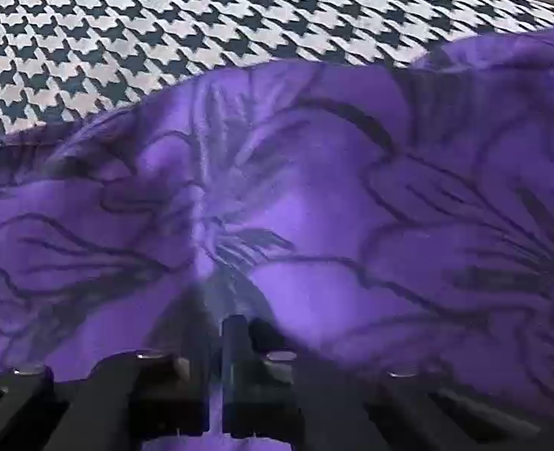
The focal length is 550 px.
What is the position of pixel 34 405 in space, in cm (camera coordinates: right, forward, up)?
(-3.6, 7.5, -2.8)

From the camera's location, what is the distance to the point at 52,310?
0.17 meters

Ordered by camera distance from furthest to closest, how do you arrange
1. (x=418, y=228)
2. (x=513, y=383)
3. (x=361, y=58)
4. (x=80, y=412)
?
(x=361, y=58) → (x=418, y=228) → (x=513, y=383) → (x=80, y=412)

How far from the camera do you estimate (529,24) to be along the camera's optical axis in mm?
275

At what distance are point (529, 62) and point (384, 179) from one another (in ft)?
0.22

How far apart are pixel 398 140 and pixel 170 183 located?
0.260 ft

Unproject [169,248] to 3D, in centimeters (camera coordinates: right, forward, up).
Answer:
(-3.5, 18.2, -0.8)

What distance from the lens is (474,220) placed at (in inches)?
5.96

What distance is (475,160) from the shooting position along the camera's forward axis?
15.9 centimetres

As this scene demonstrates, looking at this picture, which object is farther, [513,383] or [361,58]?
[361,58]

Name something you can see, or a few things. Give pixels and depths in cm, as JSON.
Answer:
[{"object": "purple garment", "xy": [438, 201], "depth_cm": 15.6}]

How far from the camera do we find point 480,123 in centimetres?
16.2

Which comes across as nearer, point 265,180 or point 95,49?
point 265,180

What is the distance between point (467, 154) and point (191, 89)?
9.7 cm

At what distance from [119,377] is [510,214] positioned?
0.12 m

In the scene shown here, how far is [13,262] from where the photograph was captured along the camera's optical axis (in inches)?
7.26

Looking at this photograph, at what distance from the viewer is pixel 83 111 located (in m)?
0.25

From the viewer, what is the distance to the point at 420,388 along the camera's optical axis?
0.09 m
